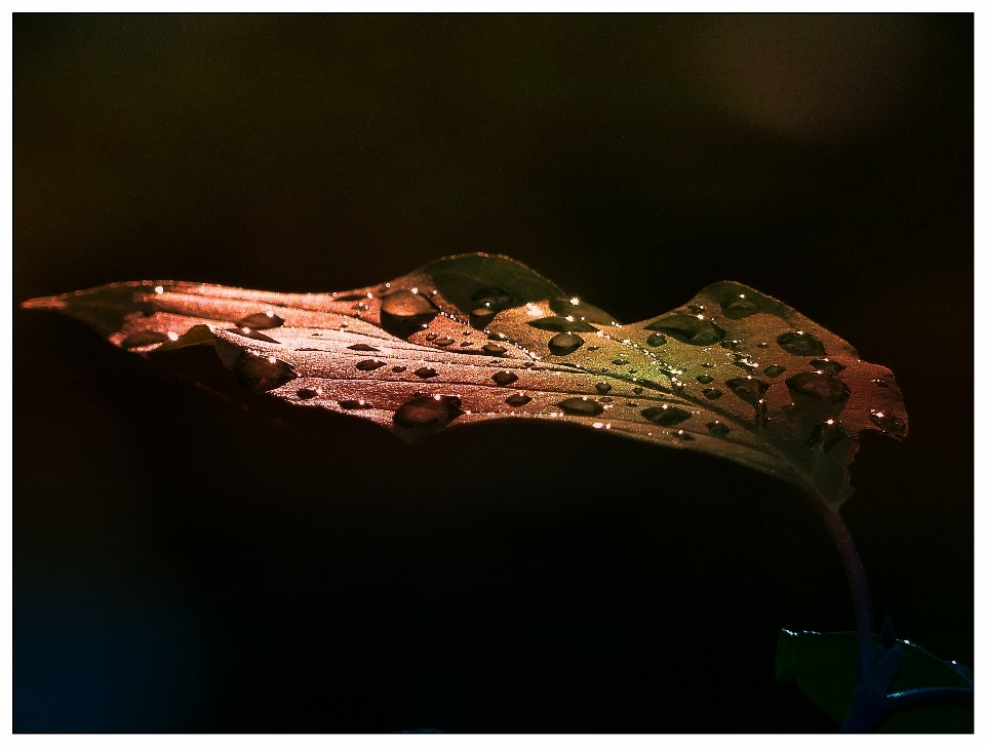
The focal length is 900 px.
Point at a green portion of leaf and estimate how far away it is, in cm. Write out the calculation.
Location: (548, 352)
Endpoints: (31, 303), (905, 414)
Apparent size = sqrt((905 - 31)**2 + (414 - 303)**2) = 881 px
Physical size ~ 6.7 cm
Depth = focal length * physical size / apparent size = 900 * 6.7 / 881 = 6.8 cm
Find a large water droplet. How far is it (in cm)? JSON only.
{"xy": [690, 329], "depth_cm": 7.3}
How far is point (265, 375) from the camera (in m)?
0.062
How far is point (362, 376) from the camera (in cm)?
6.4
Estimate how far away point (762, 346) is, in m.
0.073
